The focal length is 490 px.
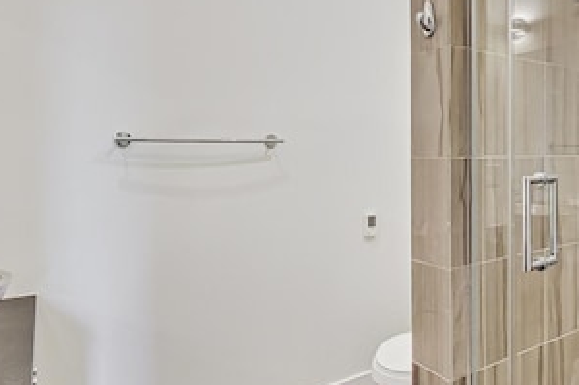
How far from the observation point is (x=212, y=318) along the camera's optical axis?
6.84 ft

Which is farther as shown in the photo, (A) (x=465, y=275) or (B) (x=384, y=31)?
(B) (x=384, y=31)

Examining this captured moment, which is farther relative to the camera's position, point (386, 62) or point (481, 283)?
point (386, 62)

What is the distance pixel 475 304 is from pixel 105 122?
1.42 m

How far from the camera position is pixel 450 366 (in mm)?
1267

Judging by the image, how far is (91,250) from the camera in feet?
6.10

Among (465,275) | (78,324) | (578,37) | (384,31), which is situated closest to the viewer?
(465,275)

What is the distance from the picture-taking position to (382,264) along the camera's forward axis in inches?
101

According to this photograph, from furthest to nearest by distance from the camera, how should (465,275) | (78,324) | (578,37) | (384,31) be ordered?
(384,31) > (78,324) > (578,37) > (465,275)

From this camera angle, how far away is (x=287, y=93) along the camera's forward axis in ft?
7.26

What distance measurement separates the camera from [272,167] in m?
2.20

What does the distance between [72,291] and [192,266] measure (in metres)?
0.43

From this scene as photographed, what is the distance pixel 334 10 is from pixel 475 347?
1.67m

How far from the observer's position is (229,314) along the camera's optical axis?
212 centimetres

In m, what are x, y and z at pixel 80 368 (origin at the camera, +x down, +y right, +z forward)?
(0.64, -0.74, 1.85)

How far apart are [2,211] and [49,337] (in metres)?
0.46

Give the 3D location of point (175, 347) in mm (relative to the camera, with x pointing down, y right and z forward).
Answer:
(625, -442, 2011)

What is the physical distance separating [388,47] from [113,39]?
52.4 inches

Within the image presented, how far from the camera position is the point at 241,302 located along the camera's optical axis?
2.15 meters

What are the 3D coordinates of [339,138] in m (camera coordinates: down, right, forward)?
(-0.26, 0.26, 2.37)

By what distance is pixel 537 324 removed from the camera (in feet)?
4.82

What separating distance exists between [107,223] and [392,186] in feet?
4.61

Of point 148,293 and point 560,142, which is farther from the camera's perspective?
point 148,293
